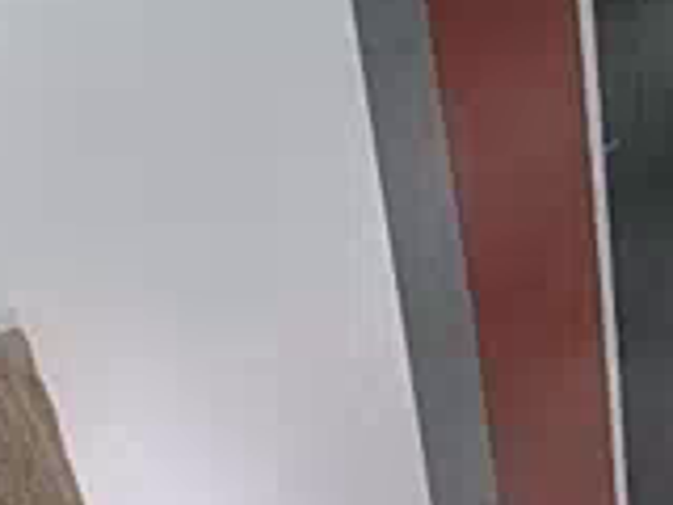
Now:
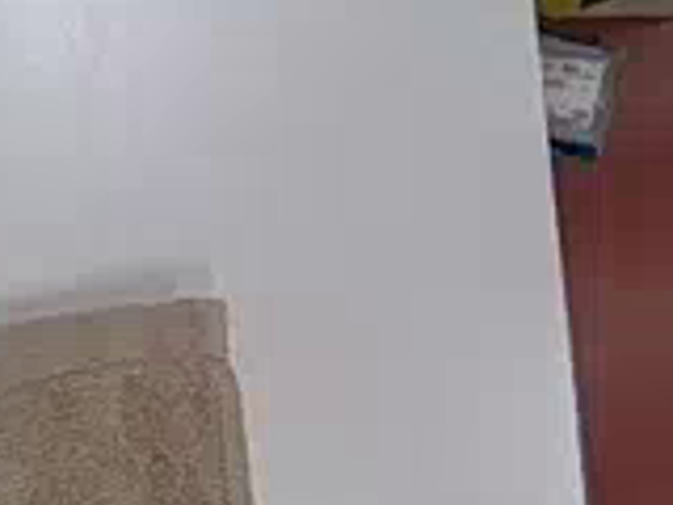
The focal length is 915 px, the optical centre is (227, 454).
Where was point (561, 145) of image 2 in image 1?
out of view
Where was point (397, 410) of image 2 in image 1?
[184, 122]
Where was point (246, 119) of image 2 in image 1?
out of view
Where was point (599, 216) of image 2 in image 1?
out of view
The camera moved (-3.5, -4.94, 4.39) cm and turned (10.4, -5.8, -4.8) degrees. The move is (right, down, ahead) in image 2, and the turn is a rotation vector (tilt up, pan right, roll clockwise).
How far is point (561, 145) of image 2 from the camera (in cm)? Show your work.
Same point in image 1: out of view, so can't triangulate
Estimated depth ≈ 181.7 cm
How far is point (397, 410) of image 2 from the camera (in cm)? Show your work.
Same point in image 1: (184, 122)
Lens distortion: small
With the camera's turn undone = (184, 122) rotated by (-10.4, 5.8, 4.8) degrees = (297, 301)
Shift in y = 301 - 410 = -109 px
Pixels from centre = 301 - 454 = -153 px
Depth = (focal length × move down - pixels from centre × move ahead) / shift = (915 × (-4.94) - (-153) × 4.39) / (-109) = (-4520.1 - (-671.67)) / (-109) = -3848.43 / (-109) = 35.3 cm
